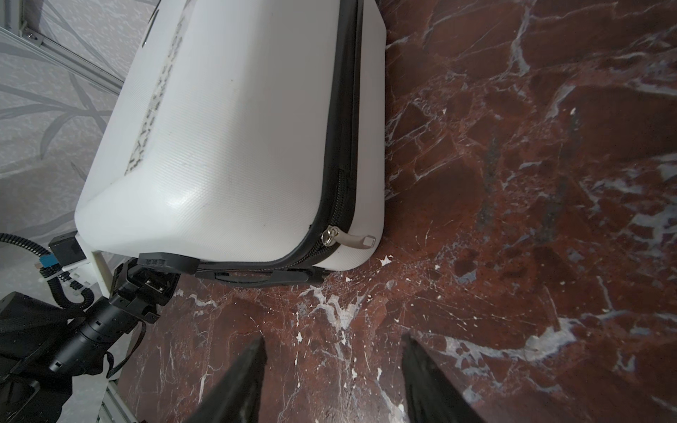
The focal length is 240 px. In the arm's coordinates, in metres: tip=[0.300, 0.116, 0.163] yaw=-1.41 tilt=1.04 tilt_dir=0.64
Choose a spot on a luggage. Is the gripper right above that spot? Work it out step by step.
Luggage: at (233, 184)
Going straight down, the gripper lands at: (436, 335)
Gap right in the image ≈ -0.038 m
Gap up in the image ≈ 0.070 m
Image right, in the arm's axes = (cos(yaw), sin(yaw)) = (cos(-1.41), sin(-1.41)) = (0.160, -0.987)
Image up, in the arm's axes = (-sin(yaw), cos(yaw)) = (0.987, 0.160)
Move = gap right * image right + gap up * image up = -0.038 * (0.160, -0.987) + 0.070 * (0.987, 0.160) = (0.063, 0.049) m
Goal = tip + move = (0.300, 0.116) + (0.063, 0.049) = (0.363, 0.165) m
Distance to move = sqrt(0.063^2 + 0.049^2) = 0.080 m
Lined up (within 0.02 m)? 0.080 >= 0.02, so no
